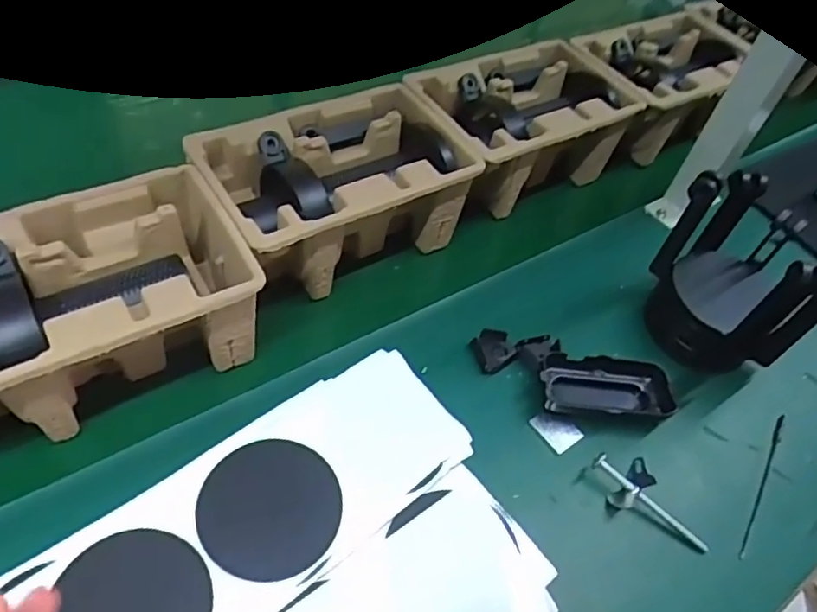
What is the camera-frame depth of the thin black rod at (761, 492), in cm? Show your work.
Edge pixels: (783, 414), (742, 559)
Physical size across the line of sight: about 12.2 cm
Size in pixels = sqrt((783 - 742)^2 + (559 - 414)^2) = 151 px
Focal length: about 620 px
Depth = focal length * physical size / size in pixels = 620 * 12.2 / 151 = 50.1 cm
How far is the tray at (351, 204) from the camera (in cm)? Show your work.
Edge pixels: (236, 226), (456, 132)
Physical size across the line of sight: about 22.0 cm
Size in pixels = sqrt((456 - 236)^2 + (226 - 132)^2) = 239 px
Depth = focal length * physical size / size in pixels = 620 * 22.0 / 239 = 57.1 cm
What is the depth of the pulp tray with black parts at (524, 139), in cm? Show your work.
Edge pixels: (404, 77), (644, 108)
Physical size across the line of sight: about 26.3 cm
Size in pixels = sqrt((644 - 404)^2 + (108 - 77)^2) = 242 px
Depth = focal length * physical size / size in pixels = 620 * 26.3 / 242 = 67.4 cm
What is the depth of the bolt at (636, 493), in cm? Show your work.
Edge pixels: (595, 457), (707, 550)
Physical size across the line of sight: about 11.2 cm
Size in pixels = sqrt((707 - 595)^2 + (550 - 457)^2) = 146 px
Depth = focal length * physical size / size in pixels = 620 * 11.2 / 146 = 47.6 cm
